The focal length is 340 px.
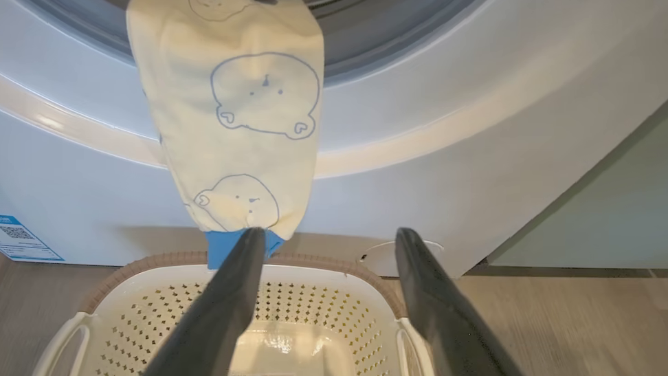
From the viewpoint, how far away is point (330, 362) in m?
0.413

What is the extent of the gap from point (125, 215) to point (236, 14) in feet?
0.726

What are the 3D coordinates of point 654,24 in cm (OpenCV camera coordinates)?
(17.4, -8.9, 17.2)

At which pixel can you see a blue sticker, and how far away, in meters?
(7, 236), 0.351 meters

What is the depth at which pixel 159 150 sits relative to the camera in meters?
0.258

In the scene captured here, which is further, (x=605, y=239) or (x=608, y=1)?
(x=605, y=239)

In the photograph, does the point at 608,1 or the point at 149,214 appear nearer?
the point at 608,1

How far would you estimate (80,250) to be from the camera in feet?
1.249

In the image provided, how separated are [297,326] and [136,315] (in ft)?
0.610

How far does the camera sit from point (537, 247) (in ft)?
1.306

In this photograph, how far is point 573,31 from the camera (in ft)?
0.623

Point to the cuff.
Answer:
(218,249)

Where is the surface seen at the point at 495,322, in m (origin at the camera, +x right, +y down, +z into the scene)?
(0.236, 0.198, 0.485)

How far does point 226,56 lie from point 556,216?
343mm

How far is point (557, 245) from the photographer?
1.303 ft

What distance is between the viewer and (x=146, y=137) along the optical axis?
253 mm

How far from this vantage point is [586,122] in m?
0.231

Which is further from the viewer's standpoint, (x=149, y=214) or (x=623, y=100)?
(x=149, y=214)

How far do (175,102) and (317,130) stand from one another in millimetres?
96
